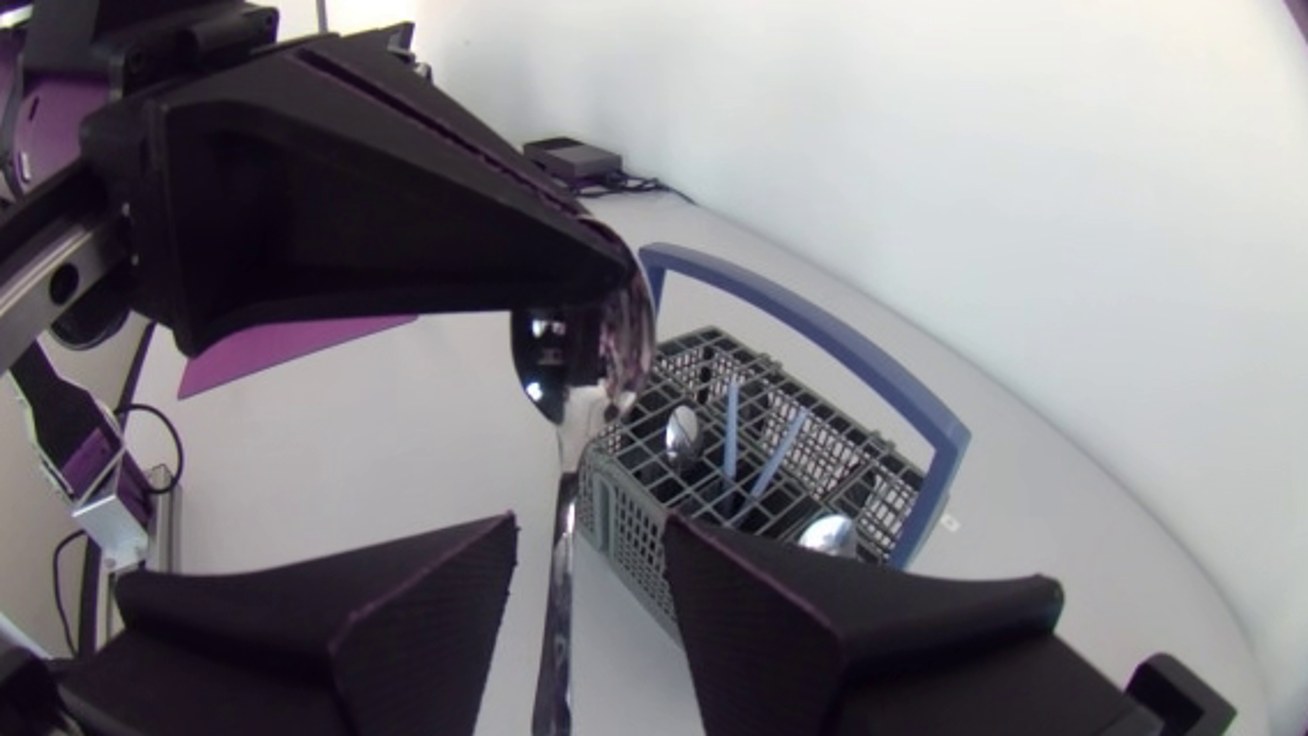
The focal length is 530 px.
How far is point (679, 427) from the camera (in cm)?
27.1
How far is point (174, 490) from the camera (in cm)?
38.6
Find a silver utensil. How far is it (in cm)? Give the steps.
Position in the image: (681, 430)
Edges: (681, 474), (687, 407)
Apparent size = √((687 - 681)² + (474 - 407)²) = 67 px
True size ≈ 3.7 cm
Distance = focal length × true size / apparent size = 530 × 3.7 / 67 = 29.3 cm
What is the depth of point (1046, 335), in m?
0.458
